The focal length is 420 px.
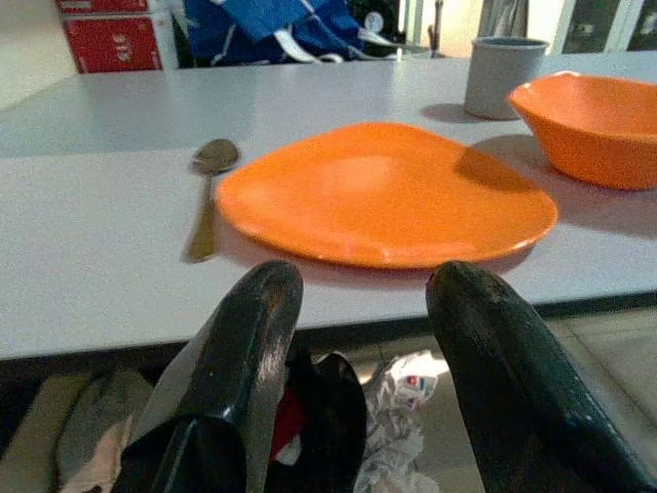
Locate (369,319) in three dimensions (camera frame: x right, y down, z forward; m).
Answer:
(0.018, 0.037, 0.208)

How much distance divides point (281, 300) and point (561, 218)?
0.897 ft

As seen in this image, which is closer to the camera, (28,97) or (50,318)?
(50,318)

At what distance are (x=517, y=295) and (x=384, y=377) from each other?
3.133 feet

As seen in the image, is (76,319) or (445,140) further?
(445,140)

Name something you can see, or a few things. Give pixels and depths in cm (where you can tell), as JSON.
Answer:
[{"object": "bowl", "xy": [589, 124]}, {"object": "spoon", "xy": [207, 194], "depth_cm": 32.6}, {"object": "grey cup", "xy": [499, 75], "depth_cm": 44.7}, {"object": "plate", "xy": [385, 190]}]

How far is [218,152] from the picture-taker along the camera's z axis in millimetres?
384

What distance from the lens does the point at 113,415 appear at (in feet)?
2.103

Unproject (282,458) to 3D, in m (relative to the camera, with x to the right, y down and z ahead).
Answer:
(-0.081, 0.347, 0.679)

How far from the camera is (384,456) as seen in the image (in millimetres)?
825

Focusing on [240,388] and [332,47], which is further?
[332,47]

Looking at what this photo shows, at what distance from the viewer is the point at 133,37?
0.730 meters

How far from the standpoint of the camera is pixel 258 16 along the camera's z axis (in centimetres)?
80.8

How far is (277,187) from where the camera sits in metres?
0.312

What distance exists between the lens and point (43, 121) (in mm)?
500

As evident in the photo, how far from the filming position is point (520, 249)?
0.241 metres

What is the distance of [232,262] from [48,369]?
0.104m

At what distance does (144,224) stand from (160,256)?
4.6cm
